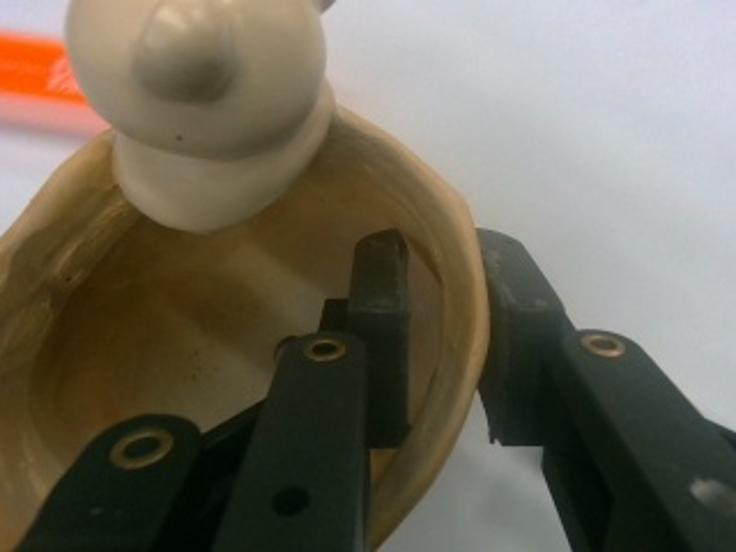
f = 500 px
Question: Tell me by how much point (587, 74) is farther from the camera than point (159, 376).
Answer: 38 mm

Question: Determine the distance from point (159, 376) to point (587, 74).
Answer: 161 mm

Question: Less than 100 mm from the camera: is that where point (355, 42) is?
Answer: no

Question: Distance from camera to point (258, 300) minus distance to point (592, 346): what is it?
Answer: 61 mm

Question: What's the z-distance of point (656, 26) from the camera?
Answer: 169 mm

